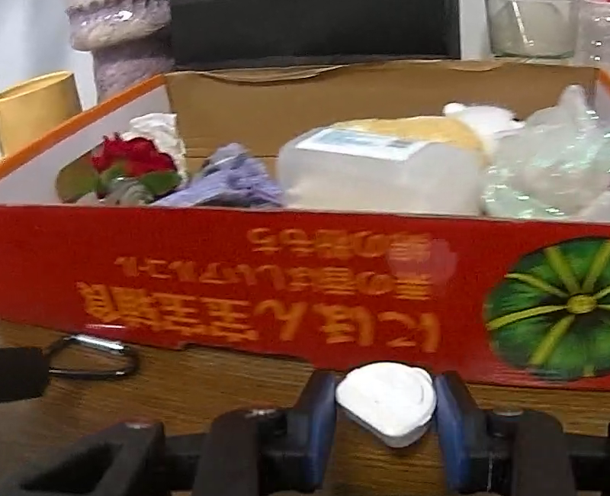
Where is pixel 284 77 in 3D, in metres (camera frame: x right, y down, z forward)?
(-0.017, -0.122, 0.397)

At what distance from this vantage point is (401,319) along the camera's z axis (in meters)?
0.19

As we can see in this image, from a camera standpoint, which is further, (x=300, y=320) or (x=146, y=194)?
(x=146, y=194)

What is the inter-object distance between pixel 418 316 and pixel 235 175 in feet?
0.55

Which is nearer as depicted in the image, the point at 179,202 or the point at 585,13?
the point at 179,202

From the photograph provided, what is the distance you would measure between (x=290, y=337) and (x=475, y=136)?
0.472 feet

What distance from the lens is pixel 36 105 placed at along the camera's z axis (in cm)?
48.9

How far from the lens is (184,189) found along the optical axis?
28.6cm

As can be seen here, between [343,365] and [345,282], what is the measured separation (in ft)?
0.13

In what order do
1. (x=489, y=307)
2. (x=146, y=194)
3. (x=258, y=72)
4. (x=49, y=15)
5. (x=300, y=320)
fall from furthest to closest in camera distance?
(x=49, y=15) → (x=258, y=72) → (x=146, y=194) → (x=300, y=320) → (x=489, y=307)

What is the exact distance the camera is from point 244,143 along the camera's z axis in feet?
1.43

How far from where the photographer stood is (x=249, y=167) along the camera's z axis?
341 mm

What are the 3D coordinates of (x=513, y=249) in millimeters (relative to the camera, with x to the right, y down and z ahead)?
(63, 1, 163)

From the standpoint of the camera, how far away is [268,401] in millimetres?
208

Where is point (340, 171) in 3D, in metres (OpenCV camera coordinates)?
(0.015, -0.032, 0.237)

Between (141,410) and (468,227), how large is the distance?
142 millimetres

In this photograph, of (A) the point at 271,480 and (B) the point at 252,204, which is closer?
(A) the point at 271,480

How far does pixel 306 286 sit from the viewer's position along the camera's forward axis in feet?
0.64

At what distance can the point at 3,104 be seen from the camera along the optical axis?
0.48 metres

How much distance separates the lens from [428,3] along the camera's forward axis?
40.5 centimetres

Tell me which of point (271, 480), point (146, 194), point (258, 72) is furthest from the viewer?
point (258, 72)

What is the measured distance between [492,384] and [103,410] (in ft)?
0.50

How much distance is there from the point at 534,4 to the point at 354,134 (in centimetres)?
30.5
